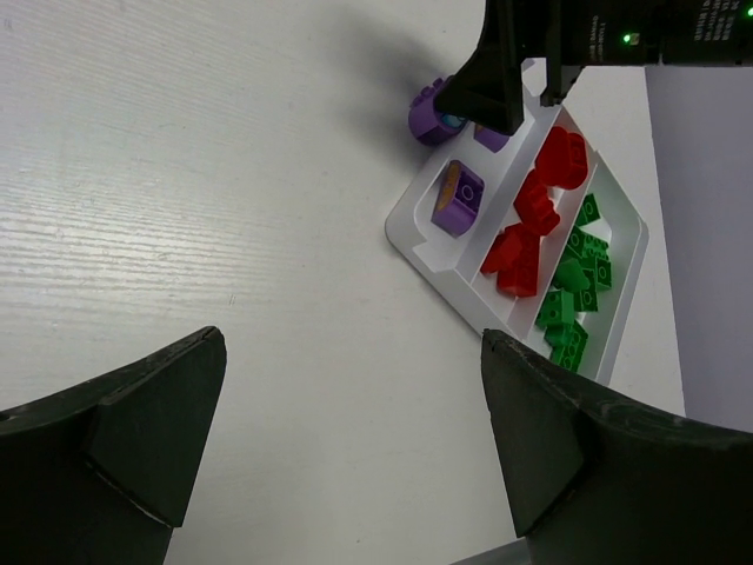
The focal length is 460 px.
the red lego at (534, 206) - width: 35 millimeters
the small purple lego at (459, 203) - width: 38 millimeters
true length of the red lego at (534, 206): 56 millimeters
